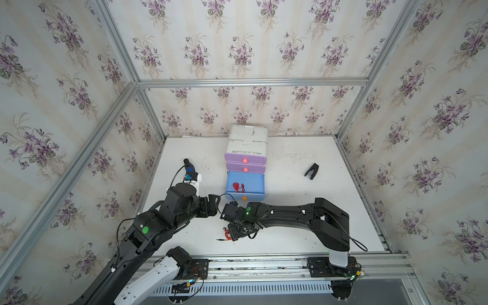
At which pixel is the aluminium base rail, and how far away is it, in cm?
(382, 268), 76.5 cm
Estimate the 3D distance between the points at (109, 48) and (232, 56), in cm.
52.3
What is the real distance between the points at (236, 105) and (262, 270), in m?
0.84
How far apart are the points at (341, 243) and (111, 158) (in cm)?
91.1
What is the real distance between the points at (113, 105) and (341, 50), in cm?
106.6
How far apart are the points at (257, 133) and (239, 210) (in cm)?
41.7
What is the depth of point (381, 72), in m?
0.91
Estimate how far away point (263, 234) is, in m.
0.84
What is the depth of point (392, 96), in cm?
85.4
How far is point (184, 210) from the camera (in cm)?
48.8
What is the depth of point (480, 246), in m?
0.54
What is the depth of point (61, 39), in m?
0.58
